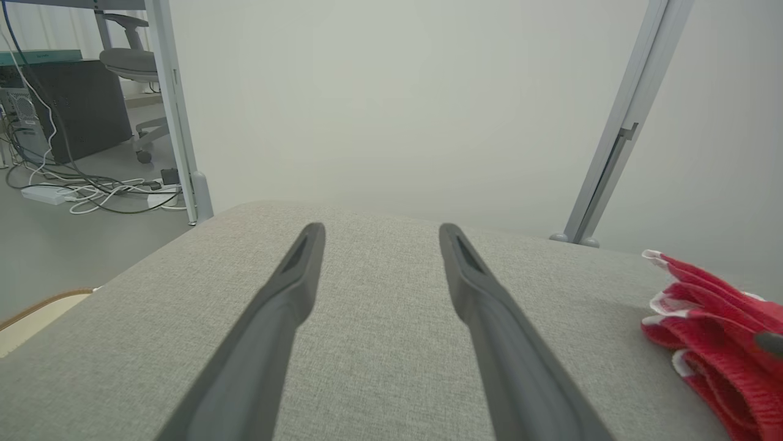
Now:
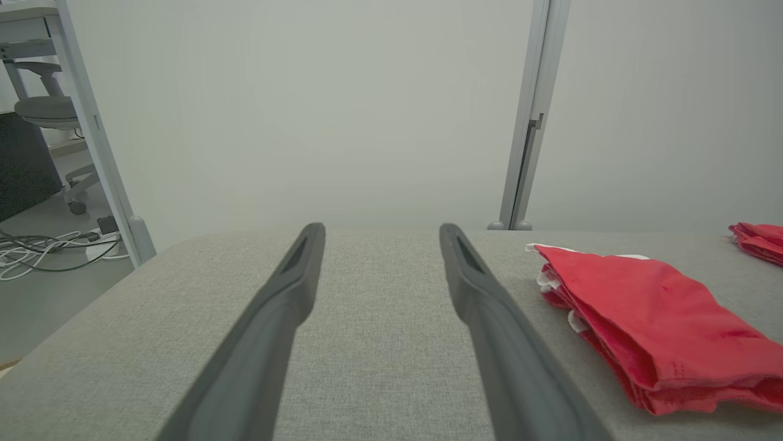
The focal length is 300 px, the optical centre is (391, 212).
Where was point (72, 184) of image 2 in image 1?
[141, 134]
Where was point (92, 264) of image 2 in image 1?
[152, 211]
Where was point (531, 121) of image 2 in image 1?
[622, 130]
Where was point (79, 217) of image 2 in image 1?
[144, 165]
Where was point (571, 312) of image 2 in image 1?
[679, 352]
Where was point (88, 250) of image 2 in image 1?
[149, 197]
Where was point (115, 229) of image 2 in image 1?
[176, 181]
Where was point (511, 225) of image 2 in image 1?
[577, 239]
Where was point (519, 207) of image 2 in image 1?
[589, 221]
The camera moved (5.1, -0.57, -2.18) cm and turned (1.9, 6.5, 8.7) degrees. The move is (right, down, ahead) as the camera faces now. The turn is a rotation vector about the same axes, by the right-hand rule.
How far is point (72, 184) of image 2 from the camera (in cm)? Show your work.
In image 1: (141, 134)
Lens distortion: too large to triangulate
Estimated depth ≈ 160.1 cm
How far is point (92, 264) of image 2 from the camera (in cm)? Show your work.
In image 1: (152, 211)
Lens distortion: too large to triangulate
Estimated depth ≈ 104.8 cm
